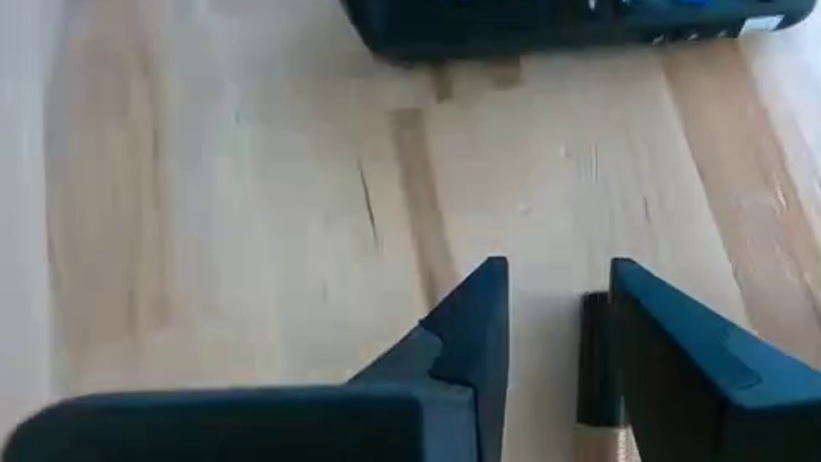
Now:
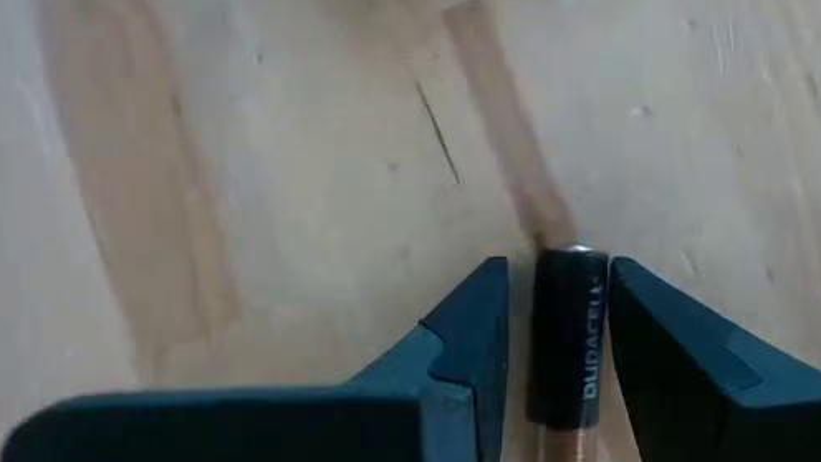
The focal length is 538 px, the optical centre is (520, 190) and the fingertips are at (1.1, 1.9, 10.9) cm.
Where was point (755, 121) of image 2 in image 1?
[604, 230]
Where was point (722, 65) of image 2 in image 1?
[585, 186]
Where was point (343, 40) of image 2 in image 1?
[308, 120]
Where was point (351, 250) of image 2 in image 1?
[281, 282]
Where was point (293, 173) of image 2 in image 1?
[244, 214]
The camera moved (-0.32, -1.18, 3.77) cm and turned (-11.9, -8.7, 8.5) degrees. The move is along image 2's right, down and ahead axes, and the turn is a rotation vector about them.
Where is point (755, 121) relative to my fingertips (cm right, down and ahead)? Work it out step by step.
Match in image 1: (604, 230)
Lens distortion: small
Without the rotation = (604, 230) rotated by (11.9, 8.7, -8.5) degrees = (688, 98)
Disparity in x = 688 - 755 = -67 px
Pixels from centre = 688 - 520 = 168 px
Depth = (focal length · move right - pixels from centre · move ahead) / disparity = (538 · (-0.32) - 168 · 3.77) / (-67) = (-172.16 - 633.36) / (-67) = -805.52 / (-67) = 12.0 cm
Right of the camera = (x - centre x) · depth / focal length = (755 - 520) · 12.0 / 538 = 5.2 cm
Down from the camera = (y - centre y) · depth / focal length = (121 - 190) · 12.0 / 538 = -1.5 cm
From the fingertips = (right, down, depth) - fingertips = (5.2, -1.5, 12.0) - (1.1, 1.9, 10.9) = (4.1, -3.4, 1.1) cm
Would the fingertips close on that exact spot? no
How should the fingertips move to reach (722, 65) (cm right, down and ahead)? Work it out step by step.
Match in image 1: (585, 186)
Lens distortion: small
Without the rotation = (585, 186) rotated by (11.9, 8.7, -8.5) degrees = (663, 54)
Disparity in x = 663 - 722 = -59 px
Pixels from centre = 663 - 520 = 143 px
Depth = (focal length · move right - pixels from centre · move ahead) / disparity = (538 · (-0.32) - 143 · 3.77) / (-59) = (-172.16 - 539.11) / (-59) = -711.27 / (-59) = 12.1 cm
Right of the camera = (x - centre x) · depth / focal length = (722 - 520) · 12.1 / 538 = 4.5 cm
Down from the camera = (y - centre y) · depth / focal length = (65 - 190) · 12.1 / 538 = -2.8 cm
From the fingertips = (right, down, depth) - fingertips = (4.5, -2.8, 12.1) - (1.1, 1.9, 10.9) = (3.4, -4.7, 1.2) cm
Would the fingertips close on that exact spot? no
